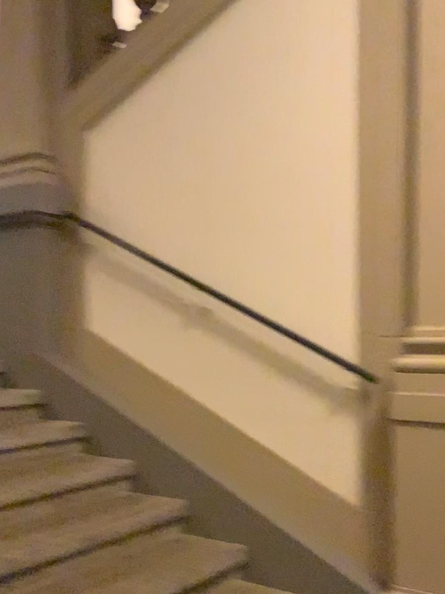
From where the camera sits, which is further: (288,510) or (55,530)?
(288,510)

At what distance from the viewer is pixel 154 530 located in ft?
9.89

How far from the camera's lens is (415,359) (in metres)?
2.66

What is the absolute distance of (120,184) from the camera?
3830mm

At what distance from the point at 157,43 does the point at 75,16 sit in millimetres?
679

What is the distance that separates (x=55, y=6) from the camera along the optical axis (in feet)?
13.6

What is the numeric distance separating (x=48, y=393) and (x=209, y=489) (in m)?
1.06

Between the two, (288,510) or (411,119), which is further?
(288,510)

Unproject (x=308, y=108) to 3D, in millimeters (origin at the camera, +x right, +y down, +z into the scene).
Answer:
(370, -802, 3155)

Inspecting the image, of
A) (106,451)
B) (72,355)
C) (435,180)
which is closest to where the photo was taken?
(435,180)

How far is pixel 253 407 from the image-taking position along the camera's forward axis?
3.28 meters

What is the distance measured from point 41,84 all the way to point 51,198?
0.64 meters

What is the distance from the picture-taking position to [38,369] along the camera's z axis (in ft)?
12.8

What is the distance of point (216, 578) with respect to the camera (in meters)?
2.87

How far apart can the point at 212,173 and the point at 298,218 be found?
1.71 feet

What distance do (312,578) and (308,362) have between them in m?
0.89

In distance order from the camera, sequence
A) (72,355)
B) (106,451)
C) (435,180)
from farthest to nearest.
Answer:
(72,355) > (106,451) > (435,180)

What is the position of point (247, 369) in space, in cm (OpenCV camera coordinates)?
(11, 33, 331)

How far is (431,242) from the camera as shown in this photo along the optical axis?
2749 mm

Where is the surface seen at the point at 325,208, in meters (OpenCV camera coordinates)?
(0.44, -0.37, 3.09)

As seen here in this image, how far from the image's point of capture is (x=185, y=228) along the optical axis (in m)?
3.54

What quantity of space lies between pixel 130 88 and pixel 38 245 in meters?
0.97
